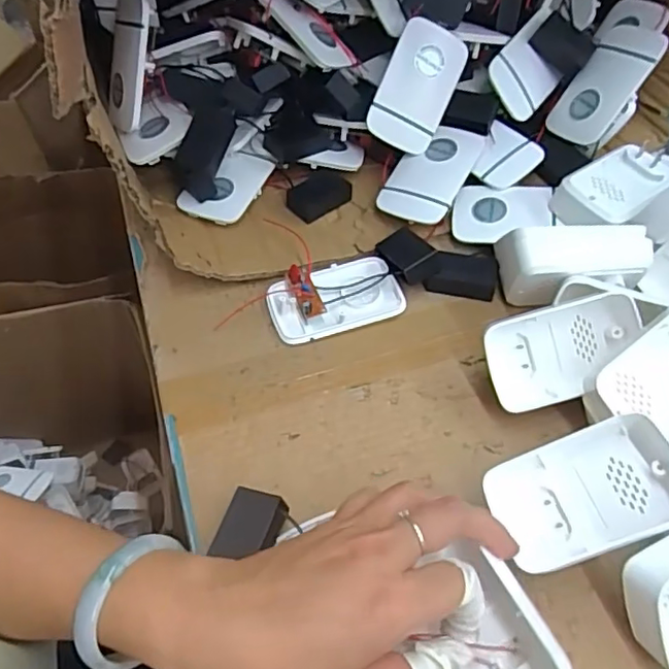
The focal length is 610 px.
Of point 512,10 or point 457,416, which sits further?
point 512,10

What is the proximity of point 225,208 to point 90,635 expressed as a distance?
1.026 ft

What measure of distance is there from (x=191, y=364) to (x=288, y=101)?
0.839 feet

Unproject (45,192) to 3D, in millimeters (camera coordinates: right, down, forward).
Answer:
(-571, -282, 1173)

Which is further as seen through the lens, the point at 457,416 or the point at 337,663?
the point at 457,416

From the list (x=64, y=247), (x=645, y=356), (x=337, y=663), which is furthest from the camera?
(x=64, y=247)

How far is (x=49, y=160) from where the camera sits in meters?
1.415

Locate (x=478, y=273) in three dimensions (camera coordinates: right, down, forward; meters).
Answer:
(0.106, -0.045, 0.450)

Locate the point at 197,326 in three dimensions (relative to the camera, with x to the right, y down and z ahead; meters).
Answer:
(-0.100, -0.006, 0.439)

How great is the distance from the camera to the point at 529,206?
0.486 meters

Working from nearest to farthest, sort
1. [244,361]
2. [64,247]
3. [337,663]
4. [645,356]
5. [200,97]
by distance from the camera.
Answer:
[337,663] → [645,356] → [244,361] → [200,97] → [64,247]

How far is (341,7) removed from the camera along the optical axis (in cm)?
49.4

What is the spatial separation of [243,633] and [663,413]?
0.904 ft

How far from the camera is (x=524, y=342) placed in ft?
1.327

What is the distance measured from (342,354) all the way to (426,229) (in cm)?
13.5

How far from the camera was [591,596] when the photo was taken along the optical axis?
0.336 m

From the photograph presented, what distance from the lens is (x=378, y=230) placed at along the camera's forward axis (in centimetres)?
49.8

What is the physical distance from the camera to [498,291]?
0.451 m

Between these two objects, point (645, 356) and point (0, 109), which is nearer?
point (645, 356)

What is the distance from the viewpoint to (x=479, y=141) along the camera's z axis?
502mm

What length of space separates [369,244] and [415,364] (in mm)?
118

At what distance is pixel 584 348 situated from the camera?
1.328ft

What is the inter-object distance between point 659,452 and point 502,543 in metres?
0.097
